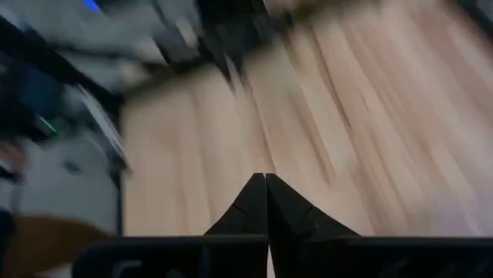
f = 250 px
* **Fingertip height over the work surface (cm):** 31.1
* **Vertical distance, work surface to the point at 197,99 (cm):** 0.0
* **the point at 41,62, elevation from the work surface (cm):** 18.5
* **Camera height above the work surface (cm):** 41.8
